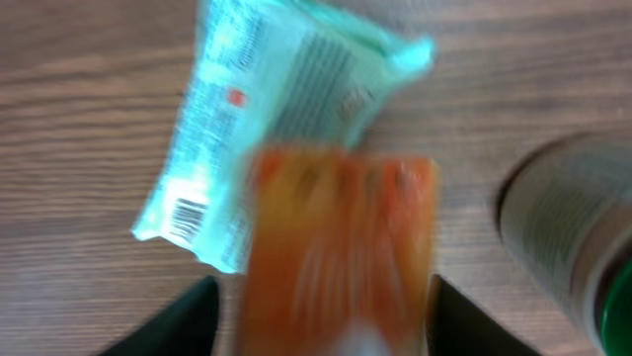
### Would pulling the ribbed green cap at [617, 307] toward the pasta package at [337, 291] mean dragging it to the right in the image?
no

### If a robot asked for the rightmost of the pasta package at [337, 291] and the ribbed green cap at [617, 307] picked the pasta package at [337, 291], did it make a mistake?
yes

